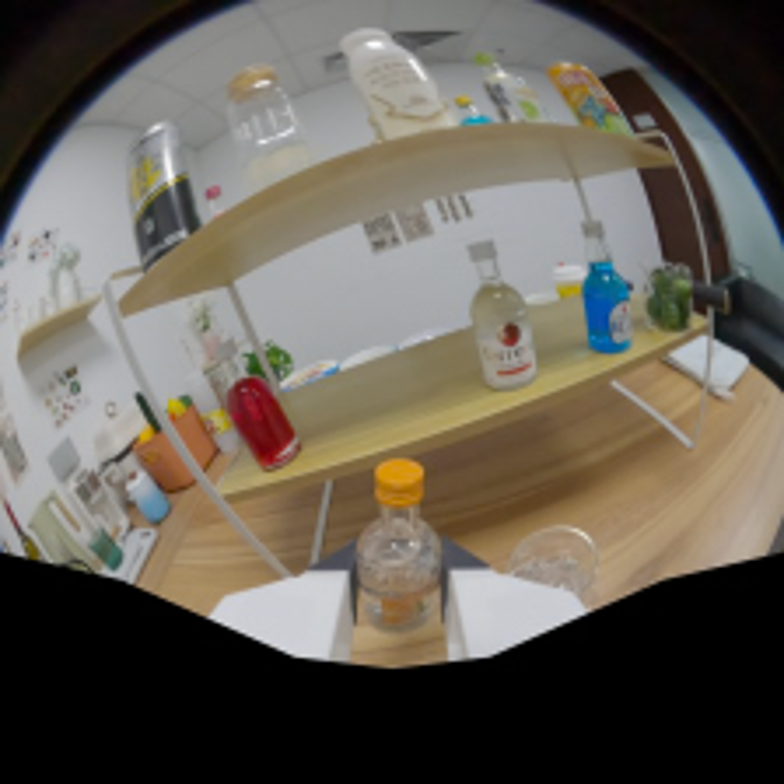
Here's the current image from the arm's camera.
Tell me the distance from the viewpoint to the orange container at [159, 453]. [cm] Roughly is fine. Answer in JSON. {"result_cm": 53}
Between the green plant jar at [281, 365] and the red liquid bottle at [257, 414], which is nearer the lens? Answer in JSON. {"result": "red liquid bottle"}
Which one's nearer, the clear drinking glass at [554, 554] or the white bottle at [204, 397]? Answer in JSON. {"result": "clear drinking glass"}
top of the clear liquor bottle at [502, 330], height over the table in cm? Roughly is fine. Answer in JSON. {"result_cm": 25}
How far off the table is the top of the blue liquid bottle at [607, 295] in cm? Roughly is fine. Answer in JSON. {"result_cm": 25}
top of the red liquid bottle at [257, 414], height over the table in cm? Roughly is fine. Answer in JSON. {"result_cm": 24}
